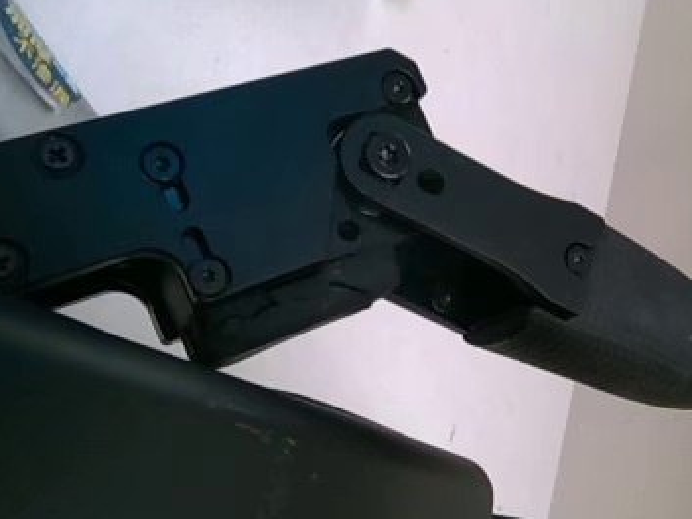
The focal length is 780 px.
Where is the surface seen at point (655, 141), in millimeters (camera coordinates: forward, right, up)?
(707, 294, 113)

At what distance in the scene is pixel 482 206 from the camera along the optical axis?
0.090 meters

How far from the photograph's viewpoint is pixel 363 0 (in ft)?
1.030

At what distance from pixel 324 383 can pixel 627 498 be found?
417 millimetres

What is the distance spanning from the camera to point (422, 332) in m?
0.361

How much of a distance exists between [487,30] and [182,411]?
15.05 inches

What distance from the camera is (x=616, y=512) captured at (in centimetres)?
60.9

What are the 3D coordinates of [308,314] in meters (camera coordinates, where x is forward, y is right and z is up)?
(0.086, -0.004, -0.006)

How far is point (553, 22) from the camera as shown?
0.492 meters

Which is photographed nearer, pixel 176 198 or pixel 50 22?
pixel 176 198

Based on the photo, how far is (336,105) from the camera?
0.286 feet

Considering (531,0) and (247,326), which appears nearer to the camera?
(247,326)

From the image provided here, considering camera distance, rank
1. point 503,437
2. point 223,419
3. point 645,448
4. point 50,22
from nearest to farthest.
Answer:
point 223,419 → point 50,22 → point 503,437 → point 645,448

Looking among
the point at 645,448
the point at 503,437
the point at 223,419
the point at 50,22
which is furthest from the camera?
the point at 645,448

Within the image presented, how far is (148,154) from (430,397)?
0.305 meters

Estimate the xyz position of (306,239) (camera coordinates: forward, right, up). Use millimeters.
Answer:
(83, -4, 2)

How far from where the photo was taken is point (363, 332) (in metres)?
0.319

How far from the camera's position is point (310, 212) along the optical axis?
3.30 inches

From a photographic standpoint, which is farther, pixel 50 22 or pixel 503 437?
pixel 503 437

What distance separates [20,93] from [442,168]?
0.439 ft

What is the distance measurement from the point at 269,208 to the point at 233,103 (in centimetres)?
1.1

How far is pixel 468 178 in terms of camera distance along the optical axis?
9.0cm
